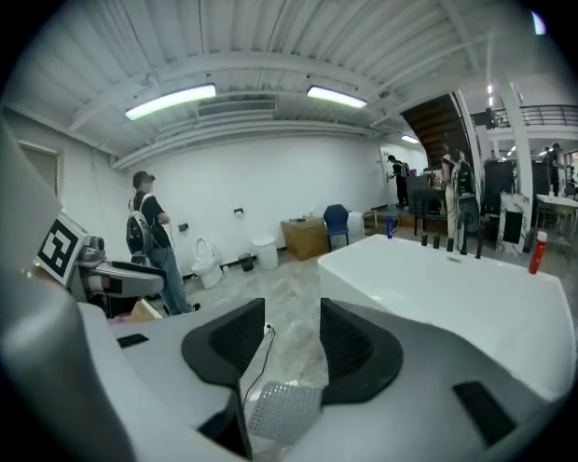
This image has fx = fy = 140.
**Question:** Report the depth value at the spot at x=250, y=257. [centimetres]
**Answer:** Roughly 240.3 cm from the viewpoint.

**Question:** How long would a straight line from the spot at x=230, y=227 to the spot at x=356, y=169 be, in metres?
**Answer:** I get 3.440 m.

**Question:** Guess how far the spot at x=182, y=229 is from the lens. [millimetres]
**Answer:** Roughly 2259 mm from the viewpoint.

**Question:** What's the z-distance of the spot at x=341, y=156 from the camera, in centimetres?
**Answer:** The depth is 318.4 cm.

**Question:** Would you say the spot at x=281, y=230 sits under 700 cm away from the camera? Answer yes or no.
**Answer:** yes

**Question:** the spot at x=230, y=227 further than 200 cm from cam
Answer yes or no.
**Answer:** yes

